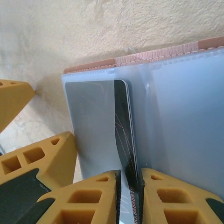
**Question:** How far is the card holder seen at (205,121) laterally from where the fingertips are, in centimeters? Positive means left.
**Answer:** -2.7

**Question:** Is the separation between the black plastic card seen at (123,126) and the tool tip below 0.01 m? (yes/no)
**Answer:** no

